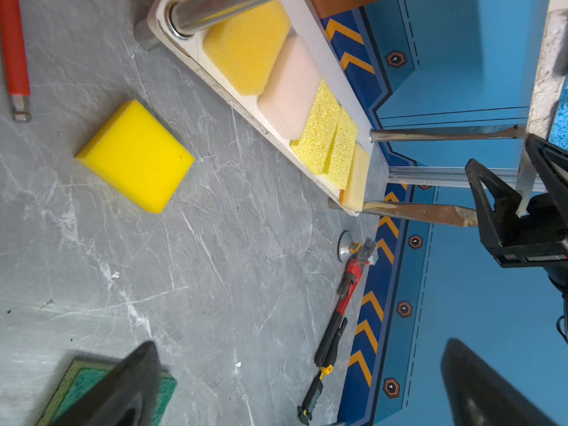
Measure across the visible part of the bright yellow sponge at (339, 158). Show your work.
Real size ≈ 12.4 cm
Endpoints: (334, 184), (348, 115)
Size in the image = √((348 − 334)² + (184 − 115)²) = 70 px
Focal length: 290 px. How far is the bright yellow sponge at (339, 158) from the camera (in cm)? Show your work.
Depth = focal length × real size ÷ size in the image = 290 × 12.4 ÷ 70 = 51.4 cm
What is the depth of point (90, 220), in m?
0.277
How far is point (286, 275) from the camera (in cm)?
54.0
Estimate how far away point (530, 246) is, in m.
0.259
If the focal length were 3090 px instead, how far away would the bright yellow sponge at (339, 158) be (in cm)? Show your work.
Depth = focal length × real size ÷ size in the image = 3090 × 12.4 ÷ 70 = 547.4 cm
